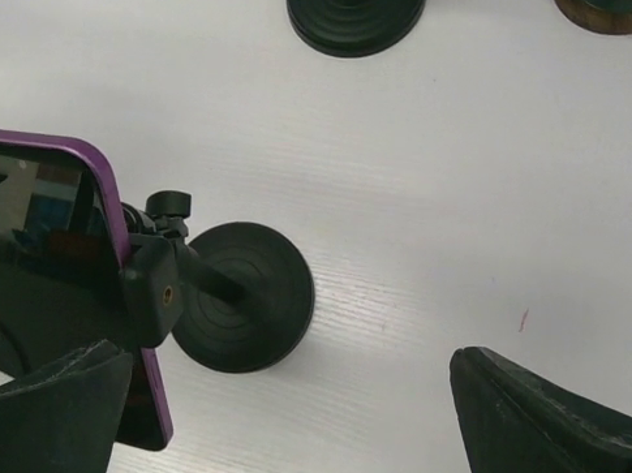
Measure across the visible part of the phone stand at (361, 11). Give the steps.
Real span ≈ 10.5 cm
Edges: (288, 11), (421, 11)
Span in pixels = 421 − 288 = 133 px
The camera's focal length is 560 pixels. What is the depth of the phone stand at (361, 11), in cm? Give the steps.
Distance = focal length × real span ÷ span in pixels = 560 × 10.5 ÷ 133 = 44.2 cm
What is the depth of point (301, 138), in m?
0.442
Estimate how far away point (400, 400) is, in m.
0.391
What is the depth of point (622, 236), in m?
0.387
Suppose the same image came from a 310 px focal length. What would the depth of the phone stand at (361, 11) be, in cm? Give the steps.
Distance = focal length × real span ÷ span in pixels = 310 × 10.5 ÷ 133 = 24.5 cm
